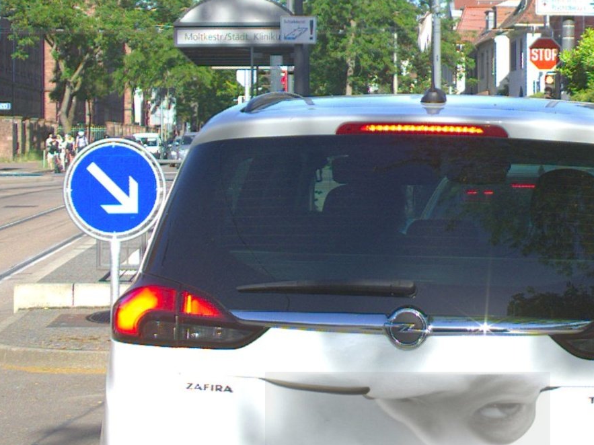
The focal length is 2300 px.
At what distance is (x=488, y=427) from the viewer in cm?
583

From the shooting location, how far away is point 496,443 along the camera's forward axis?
19.5 ft

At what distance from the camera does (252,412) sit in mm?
5916

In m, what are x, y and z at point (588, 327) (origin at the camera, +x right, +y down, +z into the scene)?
(0.74, 0.27, 5.82)

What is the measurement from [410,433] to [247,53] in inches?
1176

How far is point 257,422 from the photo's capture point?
5.91 meters

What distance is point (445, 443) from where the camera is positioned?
5.95 meters

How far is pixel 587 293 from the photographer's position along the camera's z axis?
19.1 feet

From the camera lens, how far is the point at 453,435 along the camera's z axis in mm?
5827

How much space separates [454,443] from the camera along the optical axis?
5.82 metres

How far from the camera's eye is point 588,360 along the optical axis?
5824 millimetres

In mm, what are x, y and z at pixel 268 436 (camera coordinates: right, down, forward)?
(-72, 543, 5904)

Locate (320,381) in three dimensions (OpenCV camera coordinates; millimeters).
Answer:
(60, 397, 5814)
